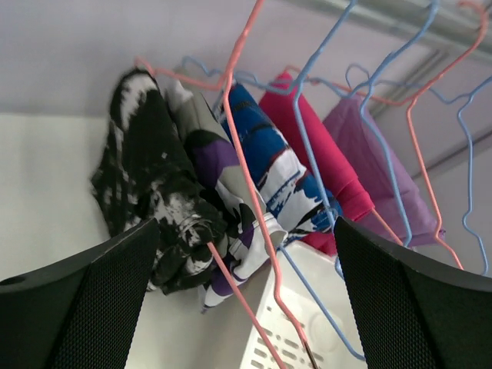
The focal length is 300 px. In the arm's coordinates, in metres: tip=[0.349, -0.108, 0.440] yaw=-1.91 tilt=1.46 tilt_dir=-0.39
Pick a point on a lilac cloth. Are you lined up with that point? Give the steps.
Lilac cloth: at (354, 137)
Where the gripper would land if lowered straight down: (140, 329)
Gap right in the image: about 0.279 m
Gap up in the image: about 0.290 m
Image right, in the arm's axes = (cos(yaw), sin(yaw)) = (cos(-1.91), sin(-1.91)) = (-0.333, -0.943)
Image up, in the arm's axes = (-sin(yaw), cos(yaw)) = (0.943, -0.333)
Move = gap right * image right + gap up * image up = 0.279 * (-0.333, -0.943) + 0.290 * (0.943, -0.333) = (0.181, -0.360) m
Target = tip + move = (0.349, -0.108) + (0.181, -0.360) = (0.530, -0.468) m
Length of the move = sqrt(0.181^2 + (-0.360)^2) = 0.403 m
Lined up (within 0.02 m)? 0.403 >= 0.02, so no
